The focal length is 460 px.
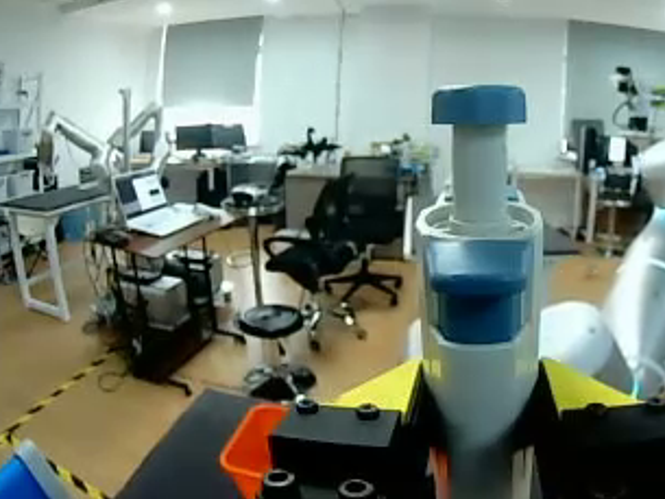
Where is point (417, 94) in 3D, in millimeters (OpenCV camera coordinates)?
(898, -1707, 4862)

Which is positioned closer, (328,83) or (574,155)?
(574,155)

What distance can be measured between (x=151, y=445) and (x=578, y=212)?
15.162 feet

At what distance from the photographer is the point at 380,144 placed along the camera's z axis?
4.670 meters

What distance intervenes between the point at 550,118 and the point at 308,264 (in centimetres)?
381.9

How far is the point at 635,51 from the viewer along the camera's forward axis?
416.8 cm

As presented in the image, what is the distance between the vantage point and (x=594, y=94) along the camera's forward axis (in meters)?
4.464

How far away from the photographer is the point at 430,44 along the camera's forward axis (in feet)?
15.556

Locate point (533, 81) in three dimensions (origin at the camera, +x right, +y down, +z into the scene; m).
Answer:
(2.192, -1.890, 4.590)

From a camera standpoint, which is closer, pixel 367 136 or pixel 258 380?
pixel 258 380

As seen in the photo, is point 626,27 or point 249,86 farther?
point 249,86

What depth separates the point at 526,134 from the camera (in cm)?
474.5

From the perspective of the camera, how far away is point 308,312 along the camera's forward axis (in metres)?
2.809

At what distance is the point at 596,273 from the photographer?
137.28 inches

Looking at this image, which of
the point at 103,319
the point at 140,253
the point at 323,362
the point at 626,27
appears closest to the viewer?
the point at 140,253

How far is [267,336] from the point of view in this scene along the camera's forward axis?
80.87 inches

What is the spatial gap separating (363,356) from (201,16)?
15.500ft

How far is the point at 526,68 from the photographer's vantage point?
4567 millimetres

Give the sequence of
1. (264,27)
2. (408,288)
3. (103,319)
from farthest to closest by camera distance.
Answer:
(264,27) > (408,288) > (103,319)

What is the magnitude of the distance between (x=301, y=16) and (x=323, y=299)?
3.686 m

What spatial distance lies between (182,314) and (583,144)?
4.319 m

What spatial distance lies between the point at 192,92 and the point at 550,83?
14.974ft

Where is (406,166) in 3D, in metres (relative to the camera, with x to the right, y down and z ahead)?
(0.637, -0.717, 3.941)
